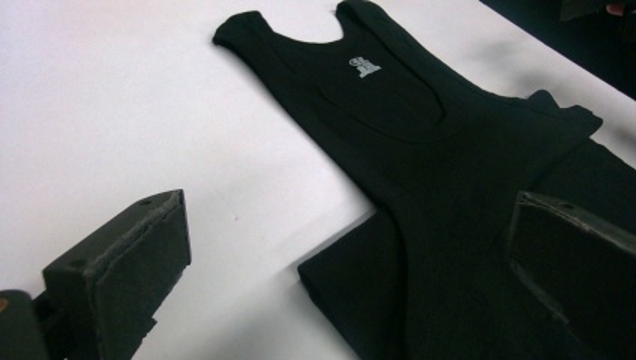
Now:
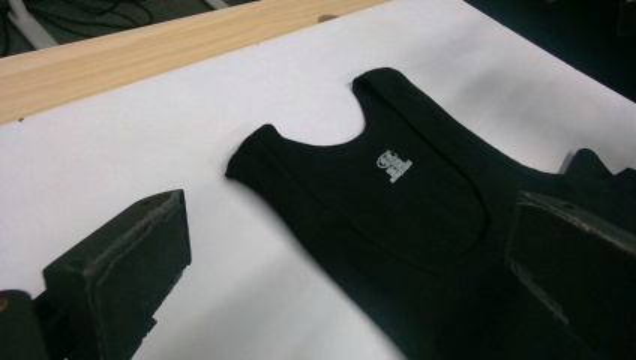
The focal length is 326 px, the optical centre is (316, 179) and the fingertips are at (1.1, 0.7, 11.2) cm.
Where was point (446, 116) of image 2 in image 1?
[416, 44]
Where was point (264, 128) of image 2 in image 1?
[252, 13]
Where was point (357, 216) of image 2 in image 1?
[326, 89]
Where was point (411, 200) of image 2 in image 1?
[377, 90]
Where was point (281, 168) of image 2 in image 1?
[263, 43]
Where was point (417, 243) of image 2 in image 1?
[377, 117]
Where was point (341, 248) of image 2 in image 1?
[308, 104]
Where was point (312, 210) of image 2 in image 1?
[287, 76]
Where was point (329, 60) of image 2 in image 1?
out of view
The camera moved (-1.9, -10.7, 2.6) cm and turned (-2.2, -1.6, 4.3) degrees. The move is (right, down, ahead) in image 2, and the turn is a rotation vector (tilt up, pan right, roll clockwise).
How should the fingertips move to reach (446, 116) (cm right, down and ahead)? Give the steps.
Same point in image 1: (416, 44)
Lens distortion: small
Corrected for the turn = (416, 44) rotated by (2.2, 1.6, -4.3) degrees = (417, 20)
Parallax in y = 20 - 116 = -96 px
Pixels from centre = 20 - 179 = -159 px
Depth = (focal length * move down - pixels from centre * move ahead) / parallax = (326 * (-10.7) - (-159) * 2.6) / (-96) = (-3488.2 - (-413.4)) / (-96) = -3074.8 / (-96) = 32.0 cm
Right of the camera = (x - centre x) * depth / focal length = (446 - 316) * 32.0 / 326 = 12.8 cm
Down from the camera = (y - centre y) * depth / focal length = (116 - 179) * 32.0 / 326 = -6.2 cm
Offset = (right, down, depth) - fingertips = (12.8, -6.2, 32.0) - (1.1, 0.7, 11.2) = (11.7, -6.9, 20.8) cm
If I closed now, would that point be between the fingertips? no
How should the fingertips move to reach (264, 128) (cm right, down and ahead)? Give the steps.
Same point in image 1: (252, 13)
Lens distortion: small
Corrected for the turn = (252, 13) rotated by (2.2, 1.6, -4.3) degrees = (247, 3)
Parallax in y = 3 - 128 = -125 px
Pixels from centre = 3 - 179 = -176 px
Depth = (focal length * move down - pixels from centre * move ahead) / parallax = (326 * (-10.7) - (-176) * 2.6) / (-125) = (-3488.2 - (-457.6)) / (-125) = -3030.6 / (-125) = 24.2 cm
Right of the camera = (x - centre x) * depth / focal length = (264 - 316) * 24.2 / 326 = -3.9 cm
Down from the camera = (y - centre y) * depth / focal length = (128 - 179) * 24.2 / 326 = -3.8 cm
Offset = (right, down, depth) - fingertips = (-3.9, -3.8, 24.2) - (1.1, 0.7, 11.2) = (-5.0, -4.5, 13.0) cm
If I closed now, would that point be between the fingertips? no
